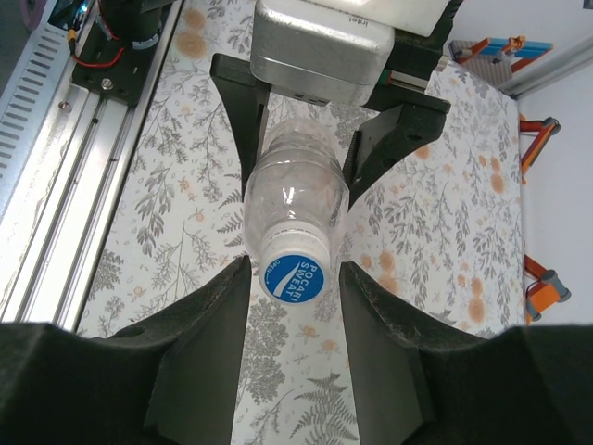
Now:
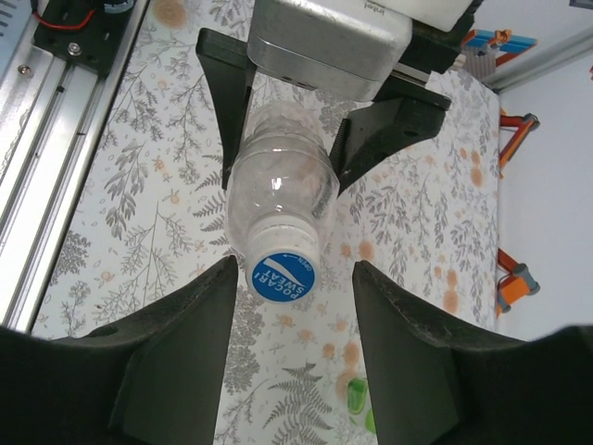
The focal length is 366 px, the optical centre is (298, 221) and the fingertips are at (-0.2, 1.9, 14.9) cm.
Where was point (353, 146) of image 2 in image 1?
[363, 154]
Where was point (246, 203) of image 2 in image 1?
[260, 211]
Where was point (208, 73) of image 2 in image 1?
[222, 95]
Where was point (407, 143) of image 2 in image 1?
[413, 147]
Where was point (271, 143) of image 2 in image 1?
[283, 155]
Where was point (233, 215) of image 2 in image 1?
[250, 224]
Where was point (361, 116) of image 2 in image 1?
[370, 126]
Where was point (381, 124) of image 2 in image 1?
[385, 131]
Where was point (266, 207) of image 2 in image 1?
[278, 213]
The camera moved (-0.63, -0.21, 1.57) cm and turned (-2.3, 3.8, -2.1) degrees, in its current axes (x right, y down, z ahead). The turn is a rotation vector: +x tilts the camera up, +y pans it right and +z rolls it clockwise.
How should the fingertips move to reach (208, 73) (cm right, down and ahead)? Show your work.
Same point in image 1: (222, 95)
Lens distortion: small
With the camera's turn undone = (222, 95) rotated by (2.3, -3.8, 2.1) degrees = (200, 73)
Shift in x = 200 − 208 = -8 px, too small to triangulate
Estimated depth ≈ 16.4 cm
Right of the camera = (x − centre x) × depth / focal length = (208 − 298) × 16.4 / 366 = -4.0 cm
Down from the camera = (y − centre y) × depth / focal length = (73 − 221) × 16.4 / 366 = -6.6 cm
Offset = (right, down, depth) − fingertips = (-4.0, -6.6, 16.4) − (-0.2, 1.9, 14.9) = (-3.8, -8.5, 1.5) cm
Would closing now pinch that exact spot? no
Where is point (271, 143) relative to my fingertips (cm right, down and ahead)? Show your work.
Same point in image 1: (283, 155)
Lens distortion: small
With the camera's turn undone = (283, 155) rotated by (2.3, -3.8, 2.1) degrees = (261, 138)
Shift in x = 261 − 271 = -10 px
Pixels from centre = 261 − 298 = -37 px
Depth = (focal length × move right − pixels from centre × move ahead) / shift = (366 × (-0.63) − (-37) × 1.57) / (-10) = (-230.58 − (-58.09)) / (-10) = -172.49 / (-10) = 17.2 cm
Right of the camera = (x − centre x) × depth / focal length = (271 − 298) × 17.2 / 366 = -1.3 cm
Down from the camera = (y − centre y) × depth / focal length = (143 − 221) × 17.2 / 366 = -3.7 cm
Offset = (right, down, depth) − fingertips = (-1.3, -3.7, 17.2) − (-0.2, 1.9, 14.9) = (-1.1, -5.6, 2.3) cm
Would closing now pinch that exact spot? no
